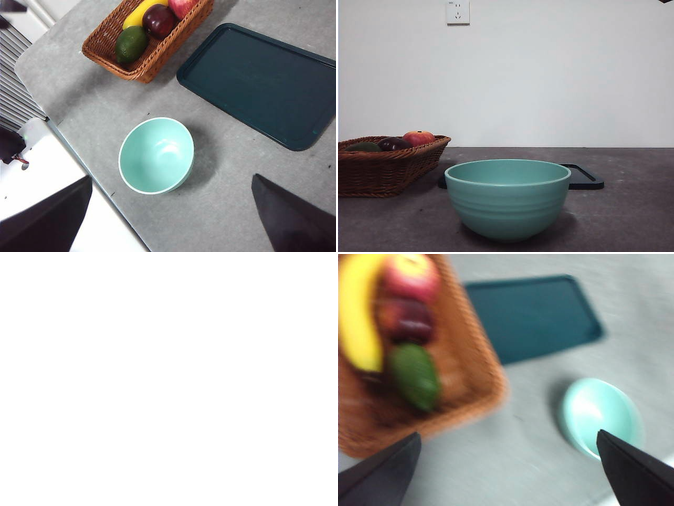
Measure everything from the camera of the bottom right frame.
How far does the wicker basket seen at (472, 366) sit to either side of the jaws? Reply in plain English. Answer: Best guess: 0.055 meters to the left.
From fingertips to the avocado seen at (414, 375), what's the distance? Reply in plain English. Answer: The avocado seen at (414, 375) is 0.195 meters away.
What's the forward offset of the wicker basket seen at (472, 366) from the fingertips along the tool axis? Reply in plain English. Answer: 0.221 meters ahead.
